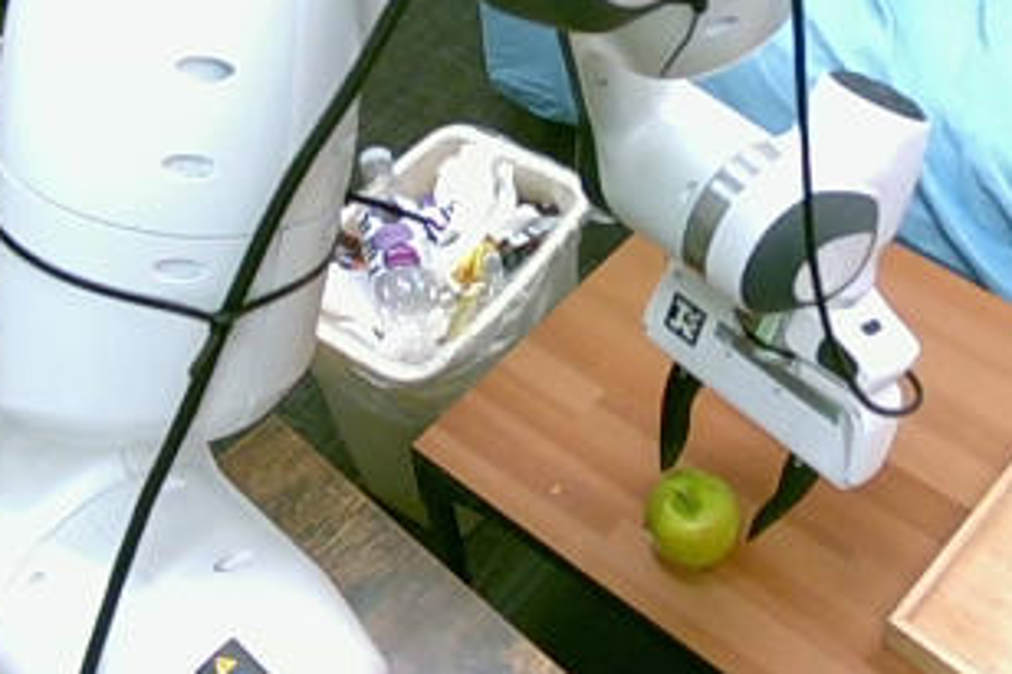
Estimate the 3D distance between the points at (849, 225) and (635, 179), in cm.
13.1
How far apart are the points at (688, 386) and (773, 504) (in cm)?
10.5
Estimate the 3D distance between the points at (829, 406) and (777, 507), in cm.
10.1
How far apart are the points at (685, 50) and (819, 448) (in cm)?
39.6
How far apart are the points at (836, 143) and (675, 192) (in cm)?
10.0
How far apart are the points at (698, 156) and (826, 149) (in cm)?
7.6
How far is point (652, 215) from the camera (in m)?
0.786
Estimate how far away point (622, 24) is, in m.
0.578
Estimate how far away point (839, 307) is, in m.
0.849
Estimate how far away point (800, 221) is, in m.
0.737
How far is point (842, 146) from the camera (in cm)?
77.2
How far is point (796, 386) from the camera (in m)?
0.889
